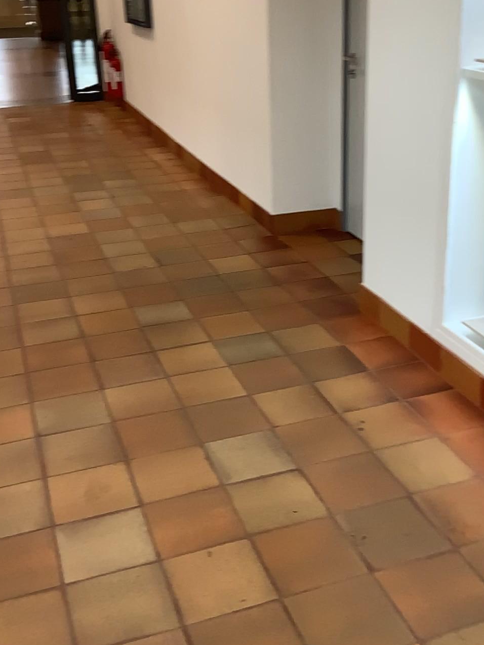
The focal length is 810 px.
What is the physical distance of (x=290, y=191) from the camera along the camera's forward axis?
4678 millimetres

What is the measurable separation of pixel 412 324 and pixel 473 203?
703 mm

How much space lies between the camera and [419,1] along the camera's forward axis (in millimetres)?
2907

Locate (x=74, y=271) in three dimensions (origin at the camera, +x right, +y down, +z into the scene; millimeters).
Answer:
(-868, -266, 4201)

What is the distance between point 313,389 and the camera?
3043 millimetres

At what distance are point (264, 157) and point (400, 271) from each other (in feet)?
5.29

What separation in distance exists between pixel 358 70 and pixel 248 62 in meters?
0.77

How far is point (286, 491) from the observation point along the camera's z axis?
2.49 metres

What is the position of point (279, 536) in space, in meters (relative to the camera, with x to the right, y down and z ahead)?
(0.10, 0.59, 2.30)

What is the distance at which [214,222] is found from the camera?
4954mm

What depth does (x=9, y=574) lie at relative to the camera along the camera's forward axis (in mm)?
2192

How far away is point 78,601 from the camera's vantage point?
209cm

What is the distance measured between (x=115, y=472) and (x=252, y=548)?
561 millimetres

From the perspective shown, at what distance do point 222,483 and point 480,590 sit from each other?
0.82m

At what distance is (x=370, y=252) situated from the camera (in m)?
3.59

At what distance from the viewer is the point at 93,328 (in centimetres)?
357

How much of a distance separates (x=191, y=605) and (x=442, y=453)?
3.27 feet

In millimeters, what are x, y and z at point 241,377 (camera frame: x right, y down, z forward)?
(-2, 211, 3136)
